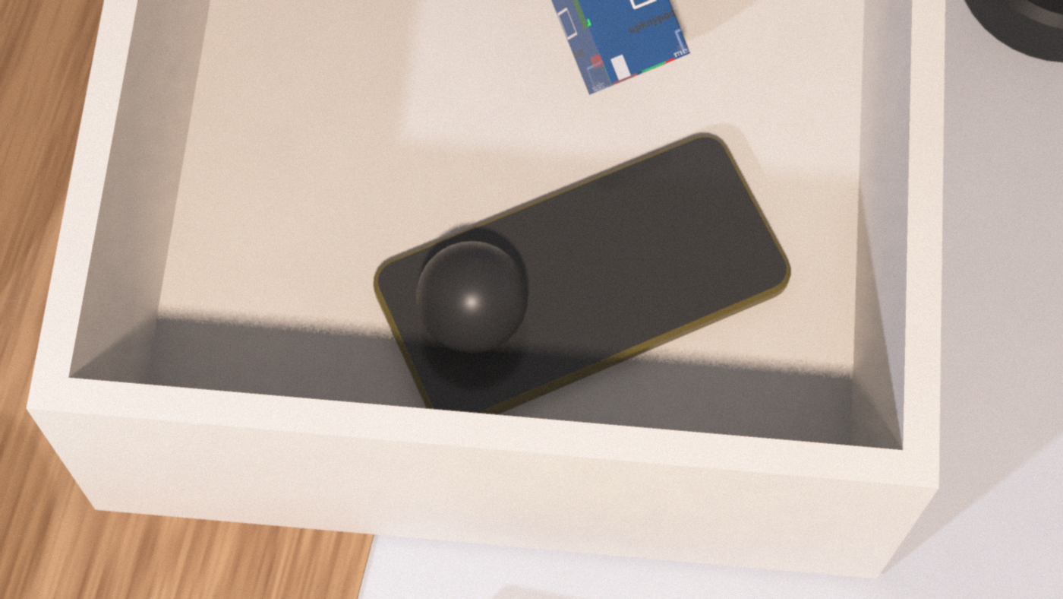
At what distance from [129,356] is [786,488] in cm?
25.4

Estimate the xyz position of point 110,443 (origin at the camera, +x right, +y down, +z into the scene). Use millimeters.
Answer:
(-144, 49, 696)

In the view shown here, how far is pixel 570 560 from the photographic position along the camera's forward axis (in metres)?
0.776

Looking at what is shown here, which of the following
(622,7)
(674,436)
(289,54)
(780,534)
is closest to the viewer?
(674,436)

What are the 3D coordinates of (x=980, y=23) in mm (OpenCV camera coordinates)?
(191, -117, 860)

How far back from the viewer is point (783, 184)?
0.830 m

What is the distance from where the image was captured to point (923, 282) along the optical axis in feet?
2.255

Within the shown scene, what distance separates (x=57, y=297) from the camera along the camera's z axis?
682 mm

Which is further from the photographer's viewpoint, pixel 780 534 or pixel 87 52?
pixel 87 52

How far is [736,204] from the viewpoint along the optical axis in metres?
0.817

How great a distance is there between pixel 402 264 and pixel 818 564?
7.89 inches

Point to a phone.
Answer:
[599,276]

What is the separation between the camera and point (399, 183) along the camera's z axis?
82.8 cm

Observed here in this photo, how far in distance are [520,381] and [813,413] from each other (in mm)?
115

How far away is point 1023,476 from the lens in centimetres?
79.0

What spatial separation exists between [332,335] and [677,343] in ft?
0.448

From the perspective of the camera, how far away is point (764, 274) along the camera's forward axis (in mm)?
806

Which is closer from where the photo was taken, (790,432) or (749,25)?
(790,432)
